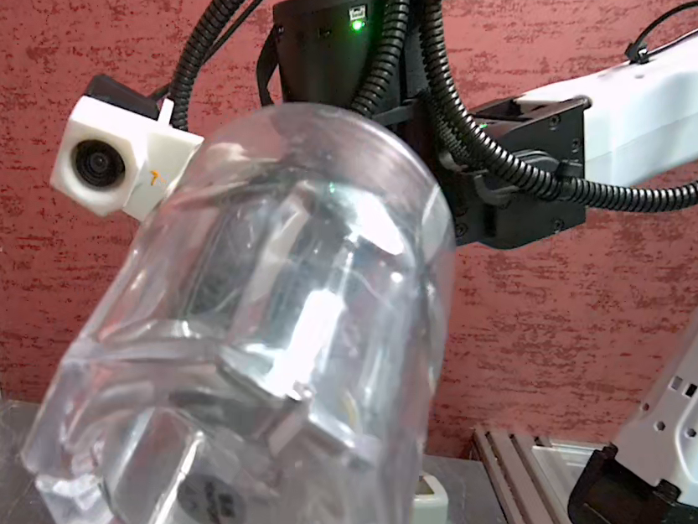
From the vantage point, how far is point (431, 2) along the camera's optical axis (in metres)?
0.274

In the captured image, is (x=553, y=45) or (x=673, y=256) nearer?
(x=553, y=45)

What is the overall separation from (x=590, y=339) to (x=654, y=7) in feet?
1.115

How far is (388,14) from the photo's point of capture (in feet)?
0.878

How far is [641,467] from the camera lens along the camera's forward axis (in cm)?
45.8

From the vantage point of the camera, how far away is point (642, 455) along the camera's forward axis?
1.513ft

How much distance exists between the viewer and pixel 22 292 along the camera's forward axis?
29.38 inches

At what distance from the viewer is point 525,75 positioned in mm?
718

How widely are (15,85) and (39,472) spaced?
2.489ft

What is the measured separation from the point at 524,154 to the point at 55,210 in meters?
0.641

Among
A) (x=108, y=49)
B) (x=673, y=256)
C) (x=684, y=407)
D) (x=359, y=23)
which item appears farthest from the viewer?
(x=673, y=256)

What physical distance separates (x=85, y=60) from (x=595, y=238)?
2.114 ft

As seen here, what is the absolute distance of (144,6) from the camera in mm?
675

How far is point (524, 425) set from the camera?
2.684 feet

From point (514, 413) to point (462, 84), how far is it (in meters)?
0.397

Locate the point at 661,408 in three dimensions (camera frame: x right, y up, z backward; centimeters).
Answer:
(20.9, -10.1, -46.0)

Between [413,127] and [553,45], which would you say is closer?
[413,127]

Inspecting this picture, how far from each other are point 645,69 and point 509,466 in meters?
0.504

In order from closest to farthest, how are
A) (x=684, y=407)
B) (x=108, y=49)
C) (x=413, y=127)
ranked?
(x=413, y=127) < (x=684, y=407) < (x=108, y=49)

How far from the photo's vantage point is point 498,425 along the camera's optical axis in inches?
32.17

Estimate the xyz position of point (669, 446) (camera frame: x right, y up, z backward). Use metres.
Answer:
(0.209, -0.122, -0.447)

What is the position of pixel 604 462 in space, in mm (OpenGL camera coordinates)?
(185, -146, -481)
